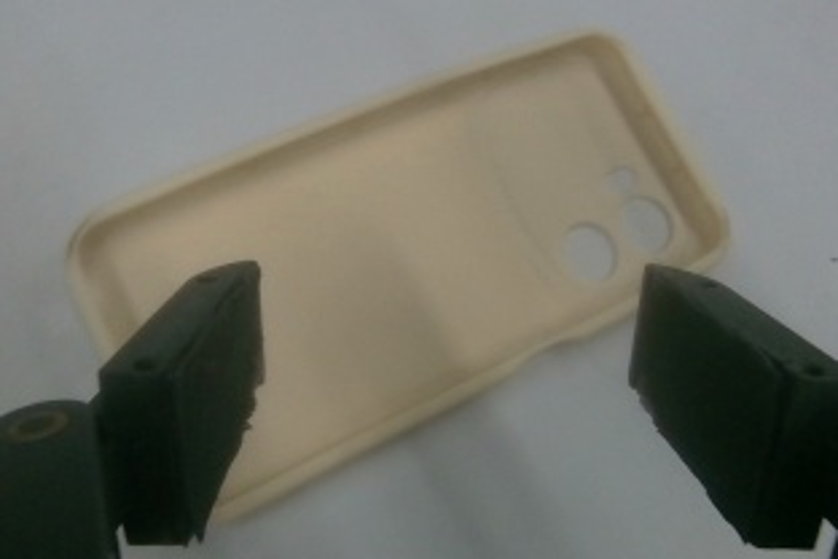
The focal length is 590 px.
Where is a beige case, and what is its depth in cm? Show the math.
Pixel: (420, 213)
Opposite edges: (329, 121), (471, 393)
Span in pixels = √((471 − 329)² + (393 − 121)²) = 307 px
True span ≈ 8.6 cm
Depth = focal length × true span / span in pixels = 590 × 8.6 / 307 = 16.5 cm
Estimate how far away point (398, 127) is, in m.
0.172
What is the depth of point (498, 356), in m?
0.160
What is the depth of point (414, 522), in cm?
14.7
